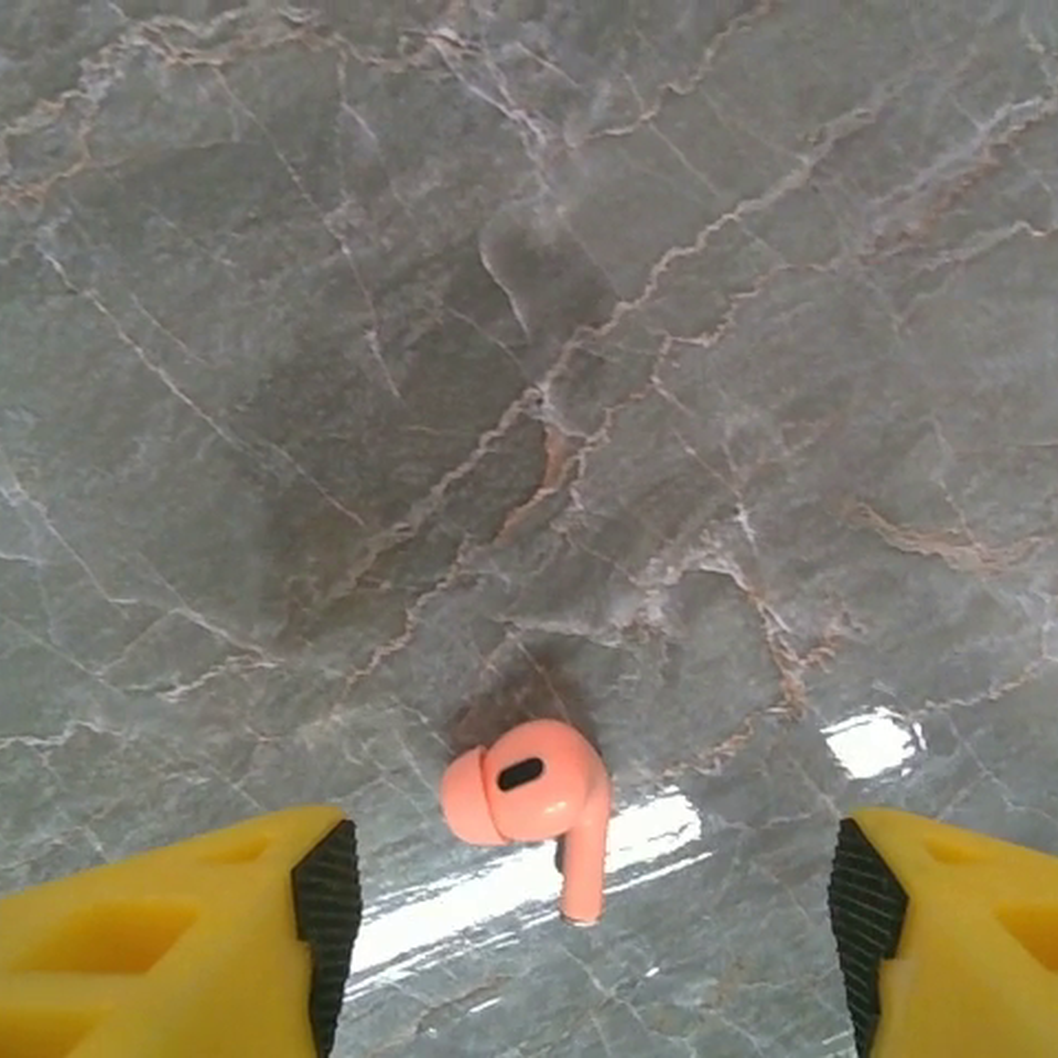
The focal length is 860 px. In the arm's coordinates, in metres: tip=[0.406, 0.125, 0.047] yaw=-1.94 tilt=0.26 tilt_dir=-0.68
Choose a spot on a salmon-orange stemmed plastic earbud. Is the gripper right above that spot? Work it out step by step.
Salmon-orange stemmed plastic earbud: at (536, 787)
Going straight down, the gripper lands at: (585, 768)
Gap right in the picture ≈ -0.006 m
Gap up in the picture ≈ -0.001 m
Picture right, in the arm's axes = (cos(yaw), sin(yaw)) = (cos(-1.94), sin(-1.94)) = (-0.361, -0.933)
Picture up, in the arm's axes = (-sin(yaw), cos(yaw)) = (0.933, -0.361)
Move = gap right × picture right + gap up × picture up = -0.006 × (-0.361, -0.933) + (-0.001) × (0.933, -0.361) = (0.001, 0.006) m
New position = tip + move = (0.406, 0.125) + (0.001, 0.006) = (0.407, 0.131) m
Length of the move = √(0.001² + 0.006²) = 0.006 m
Lined up (within 0.02 m)? 0.006 < 0.02, so yes
